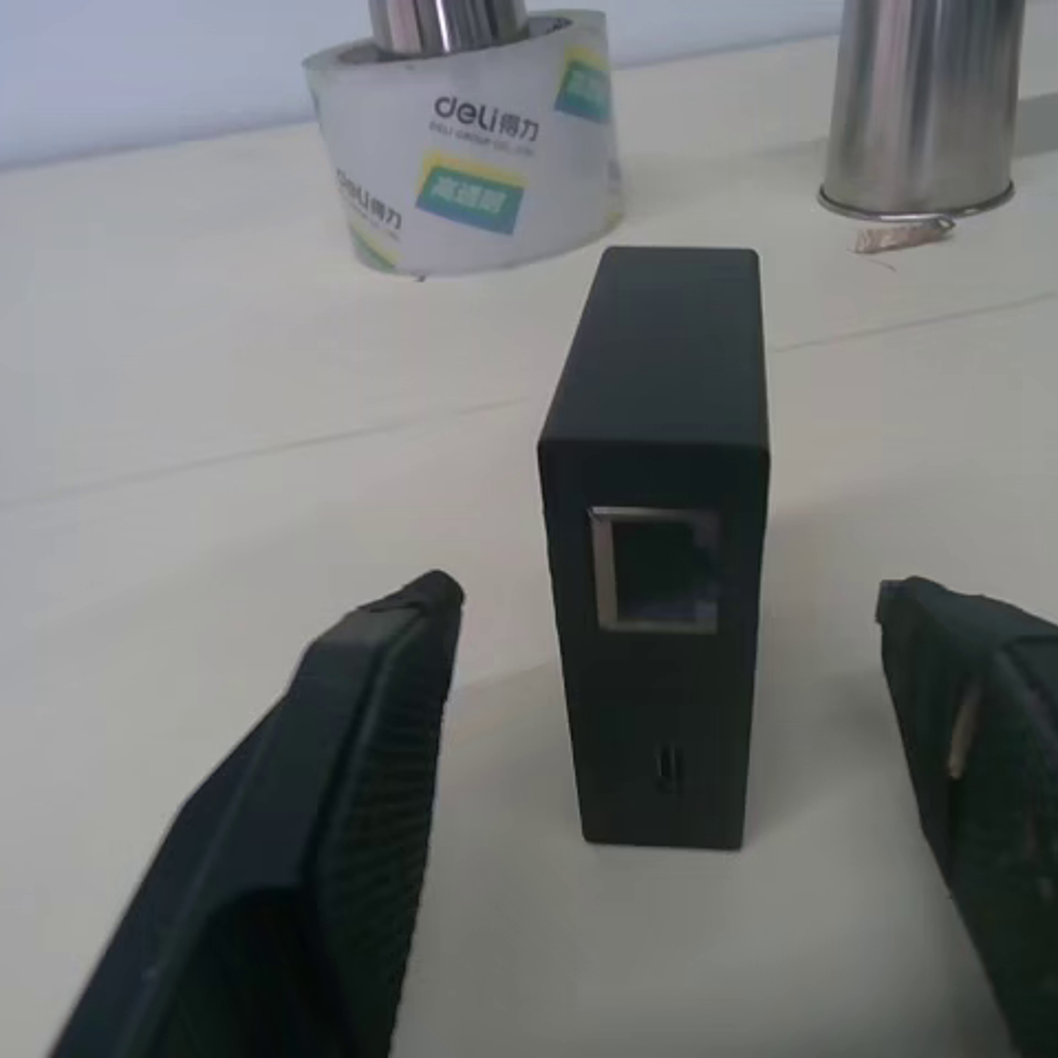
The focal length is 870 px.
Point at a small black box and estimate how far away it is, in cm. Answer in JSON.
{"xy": [655, 446], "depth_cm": 7.9}
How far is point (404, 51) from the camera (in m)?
0.258
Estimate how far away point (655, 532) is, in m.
0.083
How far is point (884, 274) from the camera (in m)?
0.237
